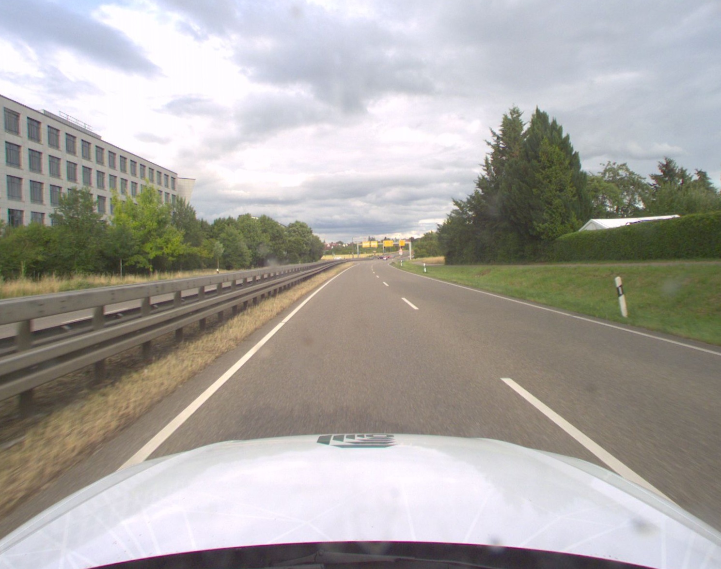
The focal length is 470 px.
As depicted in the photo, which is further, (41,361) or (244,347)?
(244,347)

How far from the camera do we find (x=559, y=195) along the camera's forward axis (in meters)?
35.7

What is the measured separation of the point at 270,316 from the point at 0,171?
48791mm

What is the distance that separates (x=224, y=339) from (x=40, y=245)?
38.6 m

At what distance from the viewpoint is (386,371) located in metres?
6.33

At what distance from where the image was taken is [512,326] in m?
10.3

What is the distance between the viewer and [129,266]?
50.3 m

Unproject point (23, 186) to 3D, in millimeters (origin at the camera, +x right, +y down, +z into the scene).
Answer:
(-35936, -10364, 48671)

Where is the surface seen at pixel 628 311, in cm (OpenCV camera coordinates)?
(661, 63, 1185)

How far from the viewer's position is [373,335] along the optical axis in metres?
9.32

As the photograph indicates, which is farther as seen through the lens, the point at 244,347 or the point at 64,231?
the point at 64,231

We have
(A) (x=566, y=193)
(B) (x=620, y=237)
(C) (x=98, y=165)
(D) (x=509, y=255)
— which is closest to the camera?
(B) (x=620, y=237)

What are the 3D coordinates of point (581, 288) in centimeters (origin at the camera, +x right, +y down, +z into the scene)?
(917, 14, 1981)

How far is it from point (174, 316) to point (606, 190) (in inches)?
1607

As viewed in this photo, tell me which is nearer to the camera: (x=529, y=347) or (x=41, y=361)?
(x=41, y=361)

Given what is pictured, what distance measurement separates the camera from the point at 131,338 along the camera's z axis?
5777 mm

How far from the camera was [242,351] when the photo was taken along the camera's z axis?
778cm

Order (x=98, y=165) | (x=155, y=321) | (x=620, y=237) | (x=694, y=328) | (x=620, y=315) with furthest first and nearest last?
(x=98, y=165) → (x=620, y=237) → (x=620, y=315) → (x=694, y=328) → (x=155, y=321)

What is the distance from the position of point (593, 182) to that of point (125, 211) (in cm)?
4791

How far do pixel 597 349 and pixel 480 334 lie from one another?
2123mm

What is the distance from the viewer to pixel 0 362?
154 inches

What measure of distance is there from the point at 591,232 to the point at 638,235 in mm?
4983

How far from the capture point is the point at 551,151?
1416 inches
